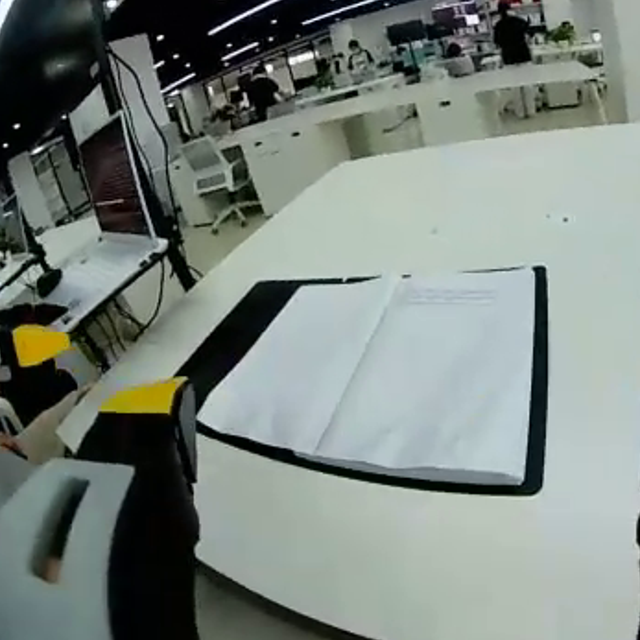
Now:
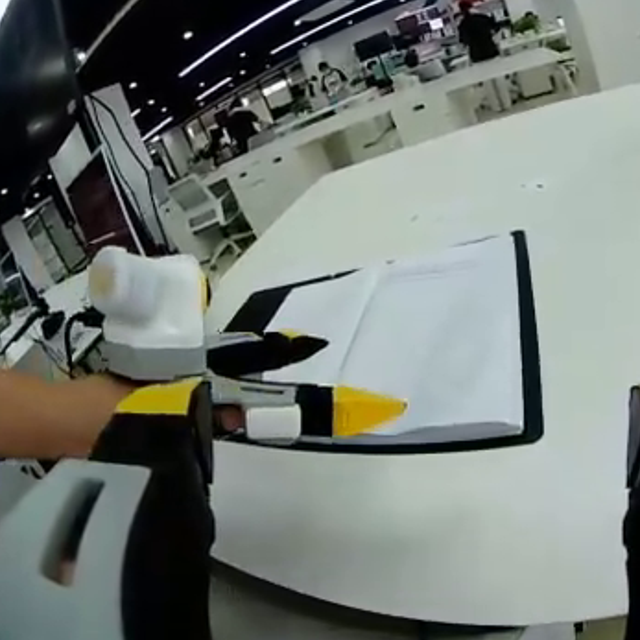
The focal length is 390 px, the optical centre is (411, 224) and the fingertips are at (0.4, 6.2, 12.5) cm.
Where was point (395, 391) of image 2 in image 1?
[402, 423]
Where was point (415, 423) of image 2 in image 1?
[420, 460]
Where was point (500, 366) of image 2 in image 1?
[509, 413]
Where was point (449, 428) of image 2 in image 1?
[452, 471]
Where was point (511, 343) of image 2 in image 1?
[522, 391]
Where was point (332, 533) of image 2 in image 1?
[327, 557]
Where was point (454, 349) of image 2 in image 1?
[465, 387]
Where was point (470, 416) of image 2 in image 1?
[474, 462]
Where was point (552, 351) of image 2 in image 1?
[560, 403]
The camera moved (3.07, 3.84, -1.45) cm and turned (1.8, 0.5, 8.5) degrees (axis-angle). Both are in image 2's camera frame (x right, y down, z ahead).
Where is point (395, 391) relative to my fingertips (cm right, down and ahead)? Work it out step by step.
In image 1: (402, 423)
Lens distortion: too large to triangulate
Estimated depth ≈ 33.1 cm
Right of the camera ≈ -1.5 cm
Down from the camera ≈ 15.2 cm
Offset = (right, down, depth) − fingertips = (-1.5, 15.2, 33.1) − (0.4, 6.2, 12.5) = (-1.9, 9.0, 20.6) cm
Between the fingers? no
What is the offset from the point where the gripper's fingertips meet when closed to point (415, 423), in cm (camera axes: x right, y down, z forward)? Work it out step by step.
In image 1: (420, 460)
Lens distortion: too large to triangulate
Estimated depth ≈ 28.8 cm
Right of the camera ≈ 0.3 cm
Down from the camera ≈ 16.2 cm
Offset = (right, down, depth) − fingertips = (0.3, 16.2, 28.8) − (0.4, 6.2, 12.5) = (-0.1, 10.0, 16.3) cm
Between the fingers? no
